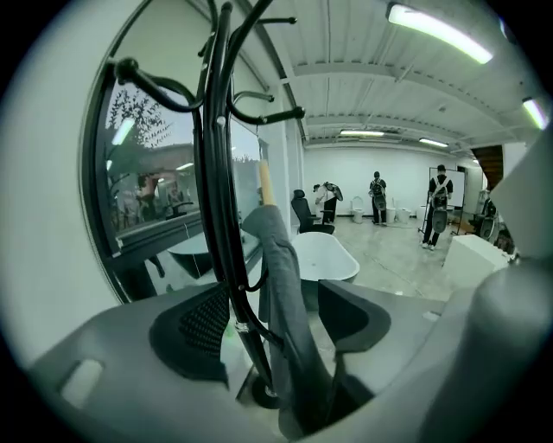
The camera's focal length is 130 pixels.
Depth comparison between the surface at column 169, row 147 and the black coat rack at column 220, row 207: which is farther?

The more distant is the surface at column 169, row 147.

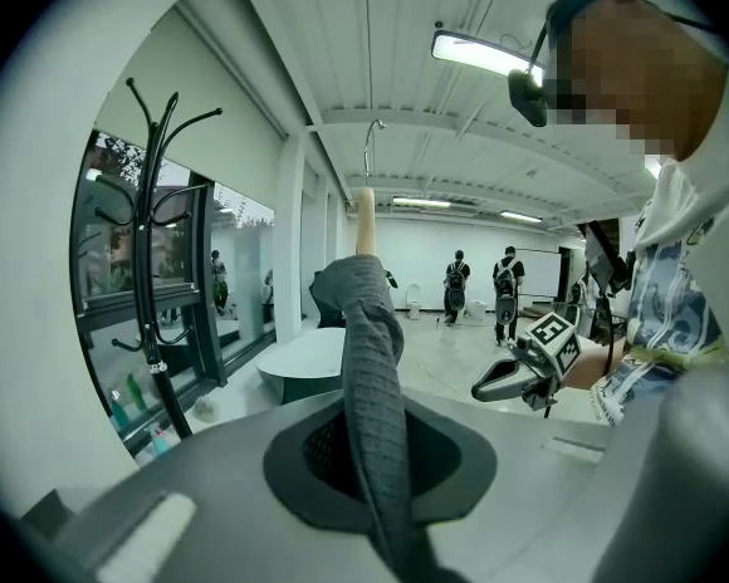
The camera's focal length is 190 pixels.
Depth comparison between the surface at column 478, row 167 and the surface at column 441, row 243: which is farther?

The more distant is the surface at column 441, row 243.

